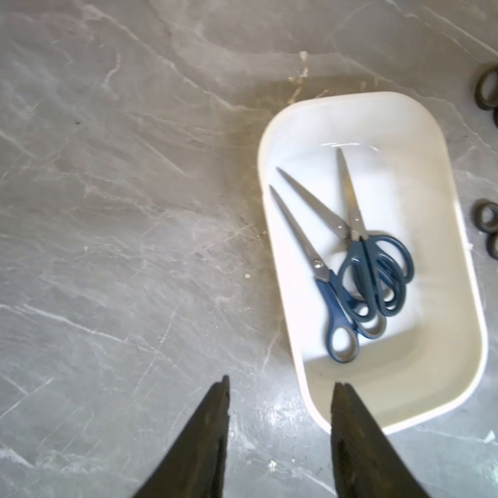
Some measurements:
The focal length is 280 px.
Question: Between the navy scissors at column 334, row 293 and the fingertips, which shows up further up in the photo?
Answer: the navy scissors at column 334, row 293

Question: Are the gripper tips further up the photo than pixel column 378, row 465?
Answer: yes

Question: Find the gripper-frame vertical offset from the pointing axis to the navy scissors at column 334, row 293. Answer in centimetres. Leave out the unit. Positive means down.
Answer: 7.6

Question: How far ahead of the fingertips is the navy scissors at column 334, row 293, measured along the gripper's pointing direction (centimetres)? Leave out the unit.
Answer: 15.8

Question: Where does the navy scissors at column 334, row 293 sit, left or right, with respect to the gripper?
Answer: right

